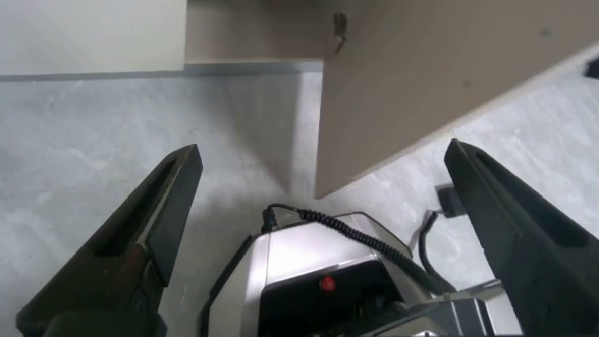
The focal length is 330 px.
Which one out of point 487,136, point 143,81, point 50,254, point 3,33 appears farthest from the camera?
point 487,136

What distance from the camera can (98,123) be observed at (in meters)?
0.791

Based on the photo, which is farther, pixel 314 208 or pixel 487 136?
pixel 487 136

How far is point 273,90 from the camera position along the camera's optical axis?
3.231 feet

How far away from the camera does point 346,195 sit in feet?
3.196

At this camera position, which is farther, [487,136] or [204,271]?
[487,136]

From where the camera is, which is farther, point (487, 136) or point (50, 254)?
point (487, 136)

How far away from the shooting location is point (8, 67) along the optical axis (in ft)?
2.079

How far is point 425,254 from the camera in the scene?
3.286 ft

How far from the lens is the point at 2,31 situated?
552 mm

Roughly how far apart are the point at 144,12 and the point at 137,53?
12.5 cm

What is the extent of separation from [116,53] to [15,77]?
0.265 metres

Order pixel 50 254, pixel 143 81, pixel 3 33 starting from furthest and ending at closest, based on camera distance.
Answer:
pixel 143 81 → pixel 50 254 → pixel 3 33

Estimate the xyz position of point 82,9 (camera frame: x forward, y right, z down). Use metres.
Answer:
(0.550, -0.364, -0.266)

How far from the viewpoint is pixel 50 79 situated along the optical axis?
76.9 centimetres

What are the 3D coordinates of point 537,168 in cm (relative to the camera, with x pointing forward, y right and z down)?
(132.5, 96.0, 0.0)

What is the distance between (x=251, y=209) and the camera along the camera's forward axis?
87.9 centimetres

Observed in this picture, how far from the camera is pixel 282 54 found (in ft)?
2.853

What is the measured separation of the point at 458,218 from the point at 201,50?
0.931m

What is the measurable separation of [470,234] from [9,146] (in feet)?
4.194

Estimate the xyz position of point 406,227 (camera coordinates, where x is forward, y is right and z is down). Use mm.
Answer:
(1025, 332, 183)

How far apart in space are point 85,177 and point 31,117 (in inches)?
7.08

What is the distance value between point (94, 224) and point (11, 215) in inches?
5.99
